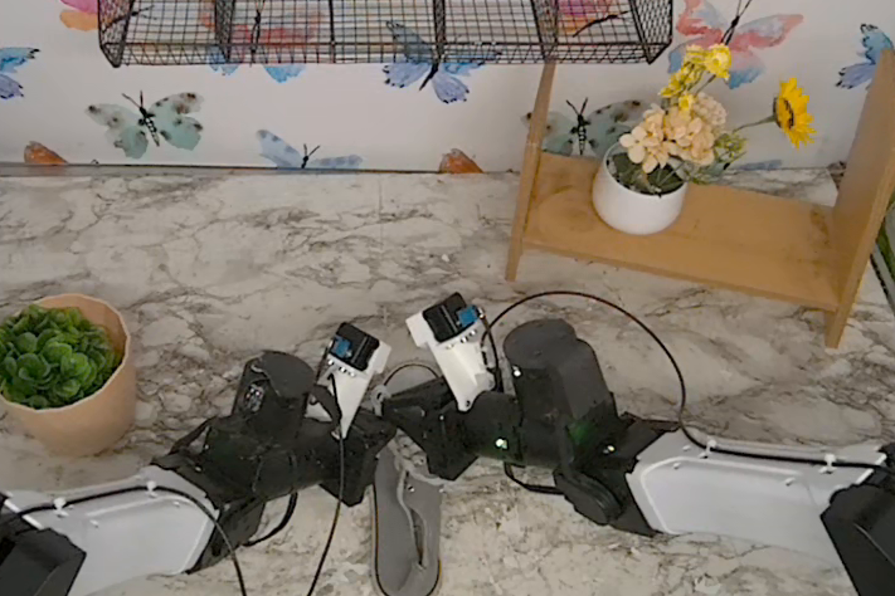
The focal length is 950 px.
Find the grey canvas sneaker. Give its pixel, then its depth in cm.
(407, 509), 89.2 cm
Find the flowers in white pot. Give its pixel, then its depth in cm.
(687, 137), 92.4 cm
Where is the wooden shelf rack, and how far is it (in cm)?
(811, 242), 106.5 cm
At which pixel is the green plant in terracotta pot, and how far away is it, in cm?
(64, 362), 90.5 cm
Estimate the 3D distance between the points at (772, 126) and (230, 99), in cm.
62.2
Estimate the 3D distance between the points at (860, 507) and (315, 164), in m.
0.87
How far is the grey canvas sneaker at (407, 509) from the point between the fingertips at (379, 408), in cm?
10.2
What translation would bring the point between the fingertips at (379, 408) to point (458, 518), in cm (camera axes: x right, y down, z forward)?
7.9, 11.8, 5.7
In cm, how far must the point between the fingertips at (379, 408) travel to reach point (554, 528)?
21.9
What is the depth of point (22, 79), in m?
1.16
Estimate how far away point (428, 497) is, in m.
0.90
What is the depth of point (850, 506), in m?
0.50
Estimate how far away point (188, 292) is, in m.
1.11
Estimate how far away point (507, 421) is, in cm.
77.5
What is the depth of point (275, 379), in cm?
72.5
